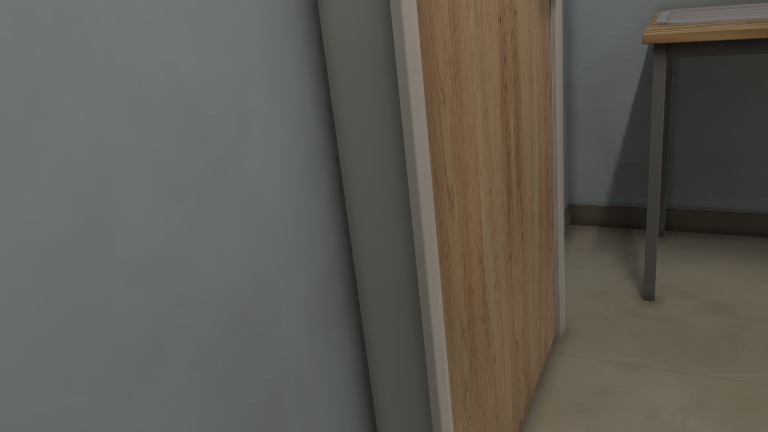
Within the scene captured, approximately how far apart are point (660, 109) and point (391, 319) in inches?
43.66

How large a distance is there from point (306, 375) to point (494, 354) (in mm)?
488

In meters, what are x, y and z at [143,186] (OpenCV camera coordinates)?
(-0.200, -0.025, 0.536)

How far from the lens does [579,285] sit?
197.7 centimetres

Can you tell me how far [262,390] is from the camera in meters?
0.707

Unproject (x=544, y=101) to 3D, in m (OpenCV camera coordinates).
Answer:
(0.355, -0.253, 1.427)

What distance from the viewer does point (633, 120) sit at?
2.189m

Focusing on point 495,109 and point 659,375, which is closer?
point 495,109

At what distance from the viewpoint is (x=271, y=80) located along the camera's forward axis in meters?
0.688

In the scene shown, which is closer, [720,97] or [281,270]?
[281,270]

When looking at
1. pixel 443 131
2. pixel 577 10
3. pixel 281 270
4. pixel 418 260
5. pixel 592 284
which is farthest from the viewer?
pixel 577 10

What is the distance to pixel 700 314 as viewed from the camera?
5.760ft

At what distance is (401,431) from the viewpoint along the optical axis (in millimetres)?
958

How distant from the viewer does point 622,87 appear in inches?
85.21

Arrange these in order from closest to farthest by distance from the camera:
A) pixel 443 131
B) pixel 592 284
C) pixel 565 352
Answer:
pixel 443 131, pixel 565 352, pixel 592 284

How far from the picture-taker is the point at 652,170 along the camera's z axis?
1.709 metres

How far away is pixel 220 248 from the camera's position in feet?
2.064

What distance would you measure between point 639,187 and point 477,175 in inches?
57.37

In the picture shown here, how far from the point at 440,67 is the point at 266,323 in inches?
15.57

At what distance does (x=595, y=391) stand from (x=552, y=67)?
0.757m

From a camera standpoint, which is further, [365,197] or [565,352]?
[565,352]

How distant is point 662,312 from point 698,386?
0.333 metres

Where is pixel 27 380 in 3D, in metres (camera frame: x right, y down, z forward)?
(-0.249, 0.115, 0.451)
